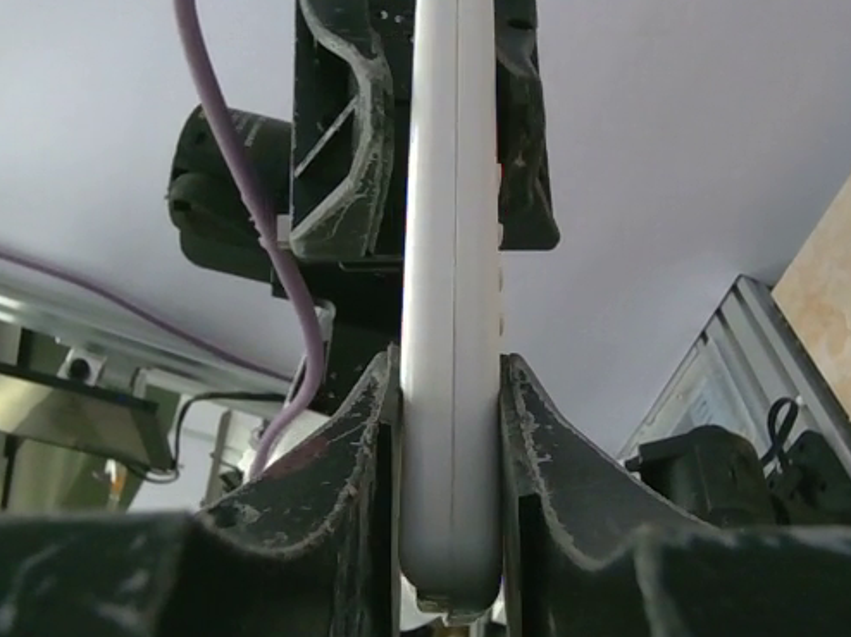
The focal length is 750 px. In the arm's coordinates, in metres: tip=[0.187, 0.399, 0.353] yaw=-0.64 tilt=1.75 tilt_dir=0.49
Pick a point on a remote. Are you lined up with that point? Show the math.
Remote: pixel (450, 241)
Spot straight below the gripper: right of the image
Offset right in the image ≈ 0.027 m (as if seen from straight overhead; perspective puts the point's pixel left of the landing spot)
Offset up in the image ≈ -0.009 m
Image right, in the arm's axes = (cos(yaw), sin(yaw)) = (cos(-0.64), sin(-0.64)) = (0.802, -0.597)
Image up, in the arm's axes = (-sin(yaw), cos(yaw)) = (0.597, 0.802)
Move = offset right * image right + offset up * image up = 0.027 * (0.802, -0.597) + (-0.009) * (0.597, 0.802) = (0.016, -0.023) m
Goal = tip + move = (0.187, 0.399) + (0.016, -0.023) = (0.203, 0.376) m
Distance to move = sqrt(0.016^2 + (-0.023)^2) = 0.028 m
Lined up (within 0.02 m)? 0.028 >= 0.02, so no
